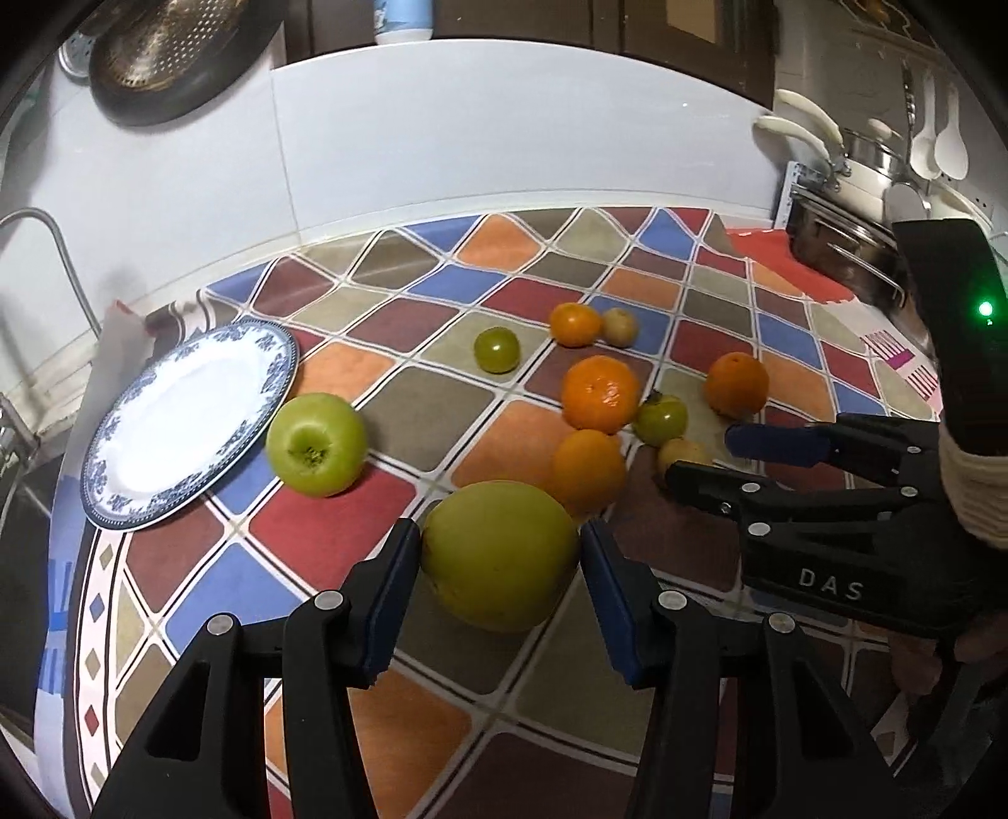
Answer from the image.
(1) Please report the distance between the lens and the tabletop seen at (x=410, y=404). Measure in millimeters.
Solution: The tabletop seen at (x=410, y=404) sits about 219 millimeters away.
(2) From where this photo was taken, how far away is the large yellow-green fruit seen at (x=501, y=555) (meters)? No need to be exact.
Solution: 0.10 meters.
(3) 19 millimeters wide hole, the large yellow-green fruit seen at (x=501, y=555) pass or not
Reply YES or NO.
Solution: NO
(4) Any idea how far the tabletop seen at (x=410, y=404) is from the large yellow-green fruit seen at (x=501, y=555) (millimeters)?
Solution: Somewhere around 142 millimeters.
